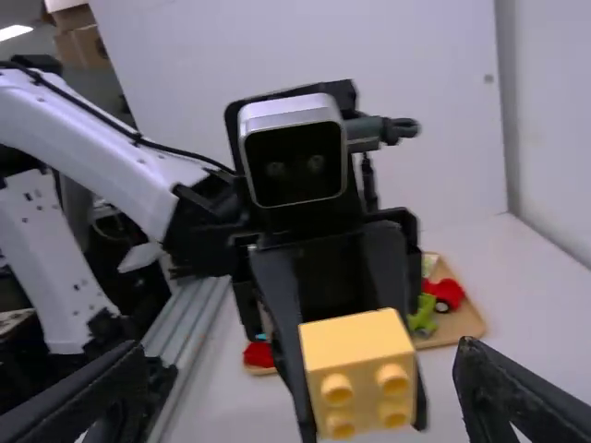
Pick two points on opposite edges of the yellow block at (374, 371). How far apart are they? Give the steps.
True span ≈ 3.2 cm
Edge pixels: (308, 385), (416, 363)
Apparent span = √((416 − 308)² + (385 − 363)²) = 110 px
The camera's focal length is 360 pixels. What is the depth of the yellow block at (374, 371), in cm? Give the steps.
Depth = focal length × true span ÷ apparent span = 360 × 3.2 ÷ 110 = 10.5 cm
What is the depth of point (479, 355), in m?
0.081
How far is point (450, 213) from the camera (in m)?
0.853
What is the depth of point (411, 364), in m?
0.103
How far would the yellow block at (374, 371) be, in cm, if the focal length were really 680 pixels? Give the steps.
Depth = focal length × true span ÷ apparent span = 680 × 3.2 ÷ 110 = 19.8 cm
